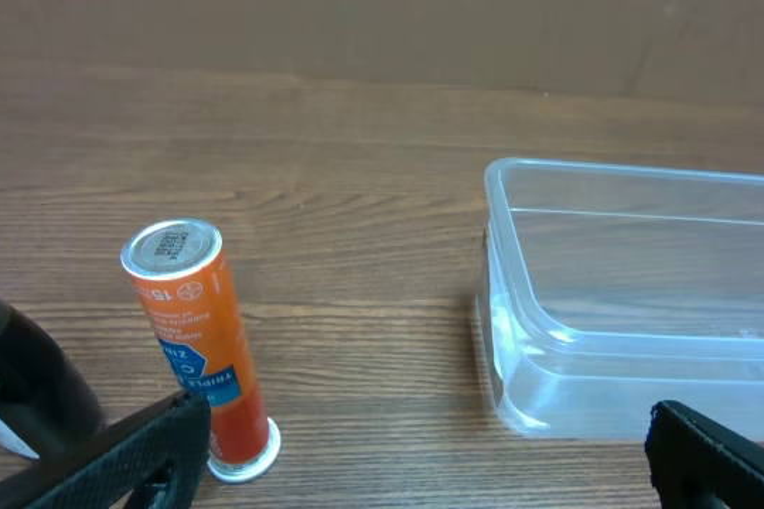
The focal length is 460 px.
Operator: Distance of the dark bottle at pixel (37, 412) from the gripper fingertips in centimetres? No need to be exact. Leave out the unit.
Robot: 17
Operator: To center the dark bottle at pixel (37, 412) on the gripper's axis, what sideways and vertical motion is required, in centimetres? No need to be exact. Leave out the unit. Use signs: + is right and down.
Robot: [-15, 6]
